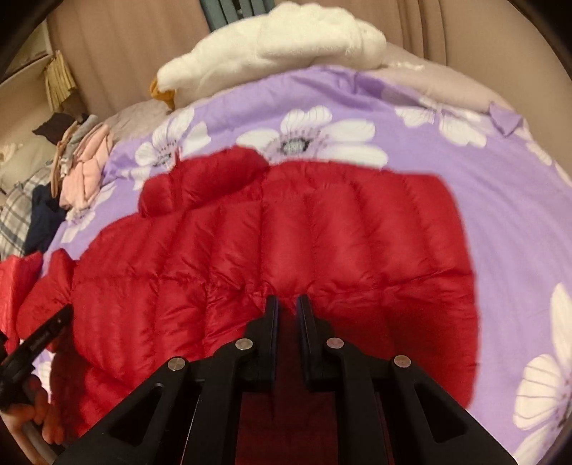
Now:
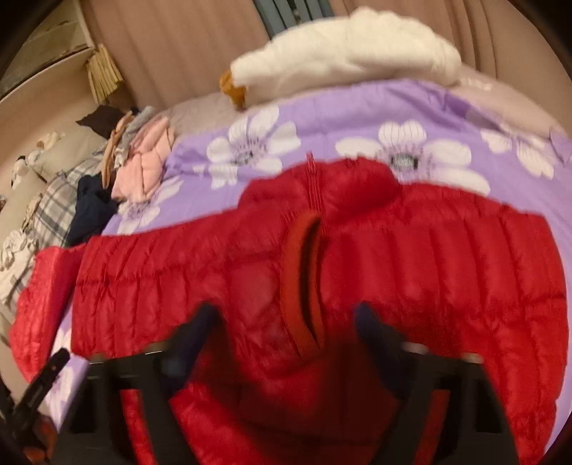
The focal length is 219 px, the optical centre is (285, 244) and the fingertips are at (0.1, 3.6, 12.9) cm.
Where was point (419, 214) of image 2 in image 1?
[271, 191]
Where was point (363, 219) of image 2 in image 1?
[215, 203]
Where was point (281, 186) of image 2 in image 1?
[155, 183]
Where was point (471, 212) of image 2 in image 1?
[335, 182]
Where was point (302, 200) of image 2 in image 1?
[167, 193]
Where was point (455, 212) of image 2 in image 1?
[314, 185]
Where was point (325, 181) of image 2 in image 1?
[184, 173]
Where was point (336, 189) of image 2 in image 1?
[189, 179]
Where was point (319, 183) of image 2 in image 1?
[180, 176]
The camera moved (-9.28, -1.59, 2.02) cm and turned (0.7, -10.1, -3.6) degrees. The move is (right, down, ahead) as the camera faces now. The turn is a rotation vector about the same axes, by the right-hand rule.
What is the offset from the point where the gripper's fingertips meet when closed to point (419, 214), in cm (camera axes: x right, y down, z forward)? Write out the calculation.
Same point in image 1: (271, 191)
Lens distortion: too large to triangulate
Estimated depth ≈ 16.5 cm
Right of the camera ≈ 11.8 cm
Down from the camera ≈ -2.7 cm
Offset = (right, down, depth) - fingertips = (11.8, -2.7, 16.5) - (0.1, 3.6, 12.9) = (11.7, -6.3, 3.6) cm
Would the fingertips close on that exact spot? no
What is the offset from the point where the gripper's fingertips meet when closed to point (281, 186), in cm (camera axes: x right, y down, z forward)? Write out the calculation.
Same point in image 1: (155, 183)
Lens distortion: too large to triangulate
Estimated depth ≈ 20.5 cm
Right of the camera ≈ -0.4 cm
Down from the camera ≈ -5.6 cm
Offset = (right, down, depth) - fingertips = (-0.4, -5.6, 20.5) - (0.1, 3.6, 12.9) = (-0.5, -9.2, 7.6) cm
Would the fingertips close on that exact spot? no
